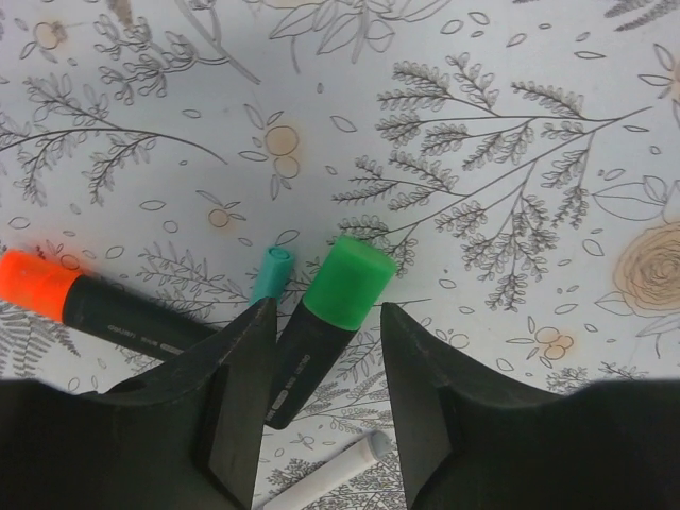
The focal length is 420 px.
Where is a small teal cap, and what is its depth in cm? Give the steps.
Location: (271, 273)
Edges: (258, 273), (286, 283)
Size in pixels = √((286 - 258)² + (283 - 273)²) = 30 px
Real size ≈ 1.2 cm
Distance = focal length × real size / size in pixels = 420 × 1.2 / 30 = 16.8 cm
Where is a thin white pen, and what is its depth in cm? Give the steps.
Location: (340, 468)
Edges: (318, 467), (333, 489)
Size in pixels = √((333 - 318)² + (489 - 467)²) = 27 px
Real size ≈ 1.3 cm
Distance = focal length × real size / size in pixels = 420 × 1.3 / 27 = 20.2 cm
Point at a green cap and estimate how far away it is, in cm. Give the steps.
Location: (345, 282)
Edges: (326, 322), (371, 246)
Size in pixels = √((371 - 326)² + (322 - 246)²) = 88 px
Real size ≈ 3.5 cm
Distance = focal length × real size / size in pixels = 420 × 3.5 / 88 = 16.7 cm
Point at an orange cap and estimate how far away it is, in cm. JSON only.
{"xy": [37, 285], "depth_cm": 18.0}
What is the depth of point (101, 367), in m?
0.215
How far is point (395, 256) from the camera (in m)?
0.170
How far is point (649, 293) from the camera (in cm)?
16.4
